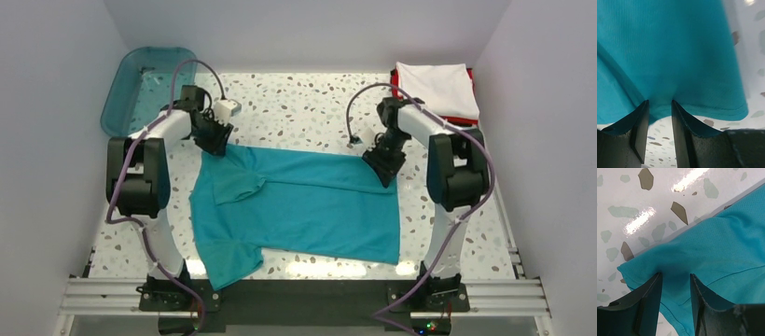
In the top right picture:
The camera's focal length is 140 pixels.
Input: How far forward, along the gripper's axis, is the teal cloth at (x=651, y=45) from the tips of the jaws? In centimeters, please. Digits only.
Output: 1.3
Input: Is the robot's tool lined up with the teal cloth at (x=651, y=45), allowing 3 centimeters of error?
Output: no
